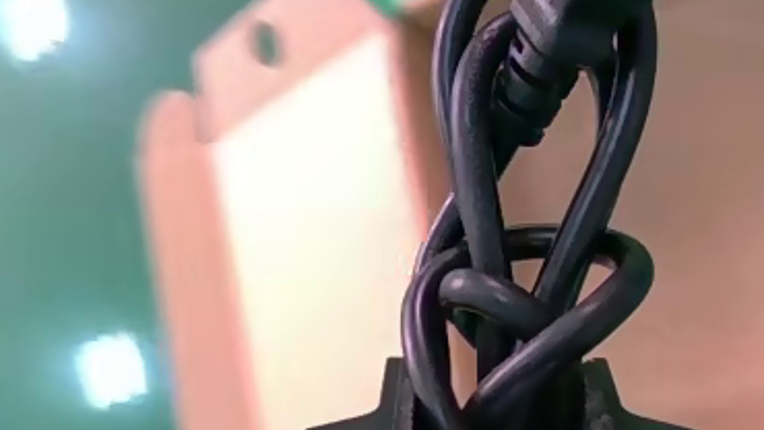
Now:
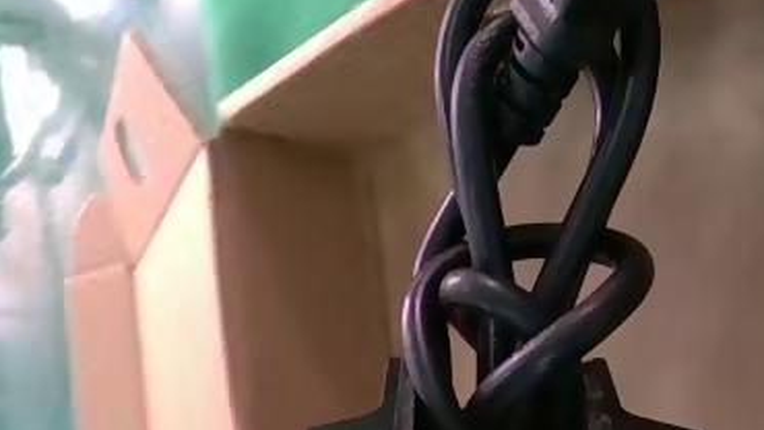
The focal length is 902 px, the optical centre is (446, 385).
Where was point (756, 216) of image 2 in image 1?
[719, 70]
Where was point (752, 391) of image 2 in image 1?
[719, 157]
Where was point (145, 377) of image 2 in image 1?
[237, 223]
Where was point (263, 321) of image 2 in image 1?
[426, 137]
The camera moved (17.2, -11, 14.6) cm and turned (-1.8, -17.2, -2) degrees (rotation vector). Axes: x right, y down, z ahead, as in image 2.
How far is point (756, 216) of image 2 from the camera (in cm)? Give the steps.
Match in image 1: (719, 70)
Lens distortion: small
Corrected for the turn = (719, 70) rotated by (1.8, 17.2, 2) degrees = (1076, 1)
Disparity in x = 1076 - 756 = 320 px
Pixels from centre = 1076 - 446 = 630 px
Depth = (focal length * move right - pixels from centre * move ahead) / disparity = (902 * 17.2 - 630 * 14.6) / 320 = (15514.4 - 9198) / 320 = 6316.4 / 320 = 19.7 cm
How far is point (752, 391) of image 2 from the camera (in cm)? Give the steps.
Match in image 1: (719, 157)
Lens distortion: small
Corrected for the turn = (719, 157) rotated by (1.8, 17.2, 2) degrees = (1070, 104)
Disparity in x = 1070 - 752 = 318 px
Pixels from centre = 1070 - 446 = 624 px
Depth = (focal length * move right - pixels from centre * move ahead) / disparity = (902 * 17.2 - 624 * 14.6) / 318 = (15514.4 - 9110.4) / 318 = 6404 / 318 = 20.1 cm
